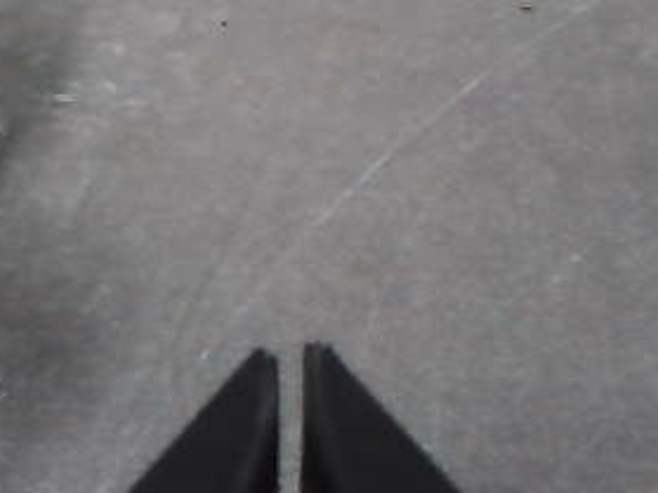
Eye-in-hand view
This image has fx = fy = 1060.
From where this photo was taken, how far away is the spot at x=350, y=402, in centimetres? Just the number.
10.8
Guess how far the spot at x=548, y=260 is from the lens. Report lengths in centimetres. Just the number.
31.9
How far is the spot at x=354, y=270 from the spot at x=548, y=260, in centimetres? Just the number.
5.8
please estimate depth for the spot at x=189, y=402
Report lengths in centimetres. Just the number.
27.1
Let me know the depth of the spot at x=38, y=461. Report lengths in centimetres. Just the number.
25.5
